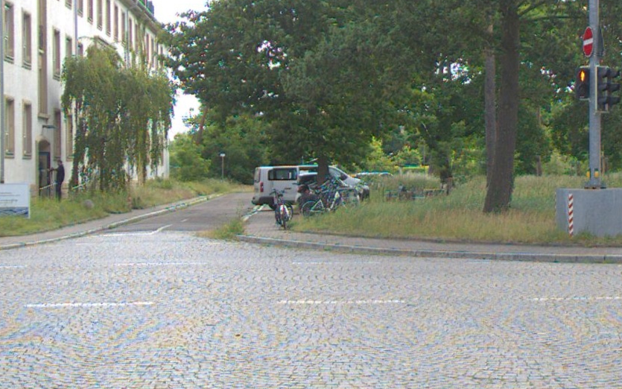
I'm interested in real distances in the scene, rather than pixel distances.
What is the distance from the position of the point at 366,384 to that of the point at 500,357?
1.67 metres

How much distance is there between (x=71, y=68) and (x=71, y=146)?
587 cm

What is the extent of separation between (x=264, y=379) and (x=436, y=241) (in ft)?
55.5

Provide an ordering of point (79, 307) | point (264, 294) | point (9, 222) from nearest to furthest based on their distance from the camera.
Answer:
point (79, 307) < point (264, 294) < point (9, 222)

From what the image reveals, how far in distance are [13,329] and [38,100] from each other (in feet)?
132

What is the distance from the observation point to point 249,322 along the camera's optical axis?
12.5m

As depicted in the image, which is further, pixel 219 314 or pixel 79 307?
pixel 79 307

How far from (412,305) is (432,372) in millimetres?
4665

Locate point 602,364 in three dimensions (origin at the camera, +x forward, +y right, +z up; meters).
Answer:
(9.54, 2.33, -1.30)

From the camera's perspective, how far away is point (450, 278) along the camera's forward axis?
1677cm

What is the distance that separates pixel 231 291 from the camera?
1567 centimetres

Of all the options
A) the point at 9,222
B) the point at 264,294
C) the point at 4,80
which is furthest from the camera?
the point at 4,80

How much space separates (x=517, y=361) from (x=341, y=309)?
158 inches

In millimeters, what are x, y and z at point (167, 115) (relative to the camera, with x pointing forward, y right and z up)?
(55530, -6553, 3477)

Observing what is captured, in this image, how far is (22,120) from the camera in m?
48.5

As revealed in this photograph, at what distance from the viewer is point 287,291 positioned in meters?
15.5

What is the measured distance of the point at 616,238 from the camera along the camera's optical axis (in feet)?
77.7

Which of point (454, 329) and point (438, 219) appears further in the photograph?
point (438, 219)

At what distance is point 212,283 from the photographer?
16393mm

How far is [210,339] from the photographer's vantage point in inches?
438

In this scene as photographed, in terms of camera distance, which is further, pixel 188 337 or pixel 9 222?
pixel 9 222

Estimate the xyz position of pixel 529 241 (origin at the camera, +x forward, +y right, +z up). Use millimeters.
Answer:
(24203, 4432, -915)

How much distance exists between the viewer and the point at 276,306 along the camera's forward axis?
1379cm
